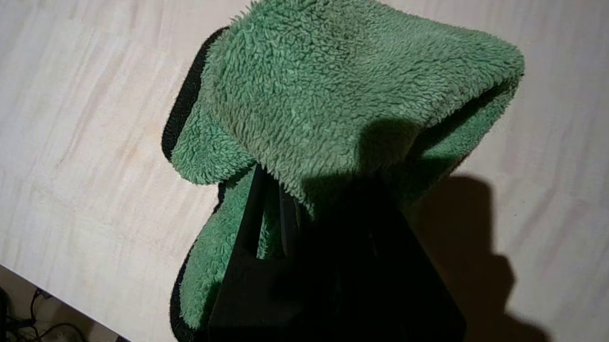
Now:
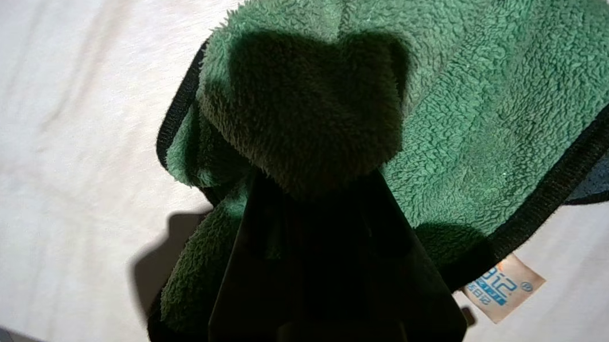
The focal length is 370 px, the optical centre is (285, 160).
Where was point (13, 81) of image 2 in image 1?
[46, 143]
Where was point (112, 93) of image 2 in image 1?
[88, 148]
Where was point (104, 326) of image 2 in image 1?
[74, 282]
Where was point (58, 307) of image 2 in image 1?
[53, 269]
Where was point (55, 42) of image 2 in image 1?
[65, 124]
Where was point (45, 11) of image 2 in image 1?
[62, 109]
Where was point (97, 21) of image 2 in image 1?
[84, 112]
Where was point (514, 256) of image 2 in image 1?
hidden
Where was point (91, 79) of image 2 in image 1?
[79, 141]
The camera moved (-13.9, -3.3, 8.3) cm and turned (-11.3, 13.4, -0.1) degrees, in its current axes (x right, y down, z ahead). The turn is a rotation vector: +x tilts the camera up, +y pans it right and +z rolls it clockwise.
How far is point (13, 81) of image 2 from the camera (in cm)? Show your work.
Same point in image 1: (46, 143)
Lens distortion: small
Without the rotation = (46, 143) rotated by (11.3, -13.4, 0.1) degrees = (-114, 55)
Parallax in x = -114 − 13 = -127 px
Pixels from centre = -114 − 285 = -399 px
Depth = (focal length × move right − pixels from centre × move ahead) ÷ parallax = (370 × (-13.9) − (-399) × 8.3) ÷ (-127) = (-5143 − (-3311.7)) ÷ (-127) = -1831.3 ÷ (-127) = 14.4 cm
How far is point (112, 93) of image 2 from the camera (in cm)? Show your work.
Same point in image 1: (88, 148)
Lens distortion: small
Without the rotation = (88, 148) rotated by (11.3, -13.4, 0.1) degrees = (-50, 64)
Parallax in x = -50 − 112 = -162 px
Pixels from centre = -50 − 285 = -335 px
Depth = (focal length × move right − pixels from centre × move ahead) ÷ parallax = (370 × (-13.9) − (-335) × 8.3) ÷ (-162) = (-5143 − (-2780.5)) ÷ (-162) = -2362.5 ÷ (-162) = 14.6 cm
